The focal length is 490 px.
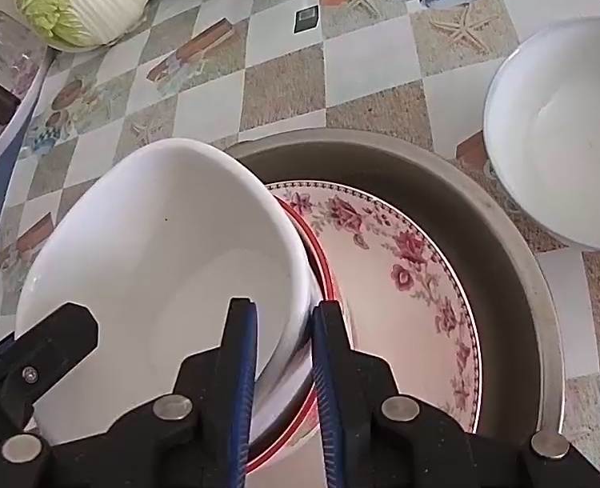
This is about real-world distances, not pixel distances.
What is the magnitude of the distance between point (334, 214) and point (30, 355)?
138 mm

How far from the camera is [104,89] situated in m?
0.453

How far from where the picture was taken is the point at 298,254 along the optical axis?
0.409ft

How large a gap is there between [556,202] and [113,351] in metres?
0.203

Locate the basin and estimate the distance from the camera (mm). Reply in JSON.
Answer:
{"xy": [506, 228], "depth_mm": 166}

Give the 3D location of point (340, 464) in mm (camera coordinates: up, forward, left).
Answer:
(-36, 74, -7)

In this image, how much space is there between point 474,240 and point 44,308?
6.40 inches

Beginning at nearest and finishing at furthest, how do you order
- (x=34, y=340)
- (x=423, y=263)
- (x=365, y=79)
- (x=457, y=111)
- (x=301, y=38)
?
1. (x=34, y=340)
2. (x=423, y=263)
3. (x=457, y=111)
4. (x=365, y=79)
5. (x=301, y=38)

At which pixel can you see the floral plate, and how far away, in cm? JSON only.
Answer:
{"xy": [409, 260], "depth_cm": 19.5}

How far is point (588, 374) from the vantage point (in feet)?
0.605

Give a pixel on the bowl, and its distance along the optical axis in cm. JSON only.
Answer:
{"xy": [170, 260], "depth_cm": 18.0}

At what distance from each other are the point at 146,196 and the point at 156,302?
4.1cm

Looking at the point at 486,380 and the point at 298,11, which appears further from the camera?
the point at 298,11

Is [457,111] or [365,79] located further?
[365,79]

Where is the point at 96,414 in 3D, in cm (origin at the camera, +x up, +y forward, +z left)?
(-6.4, 16.1, 7.3)

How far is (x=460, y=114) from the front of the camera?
259mm

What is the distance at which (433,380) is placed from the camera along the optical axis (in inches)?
7.29

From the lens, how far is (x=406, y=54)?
29.4 cm

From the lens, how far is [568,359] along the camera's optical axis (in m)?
0.191

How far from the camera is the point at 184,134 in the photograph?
14.40 inches
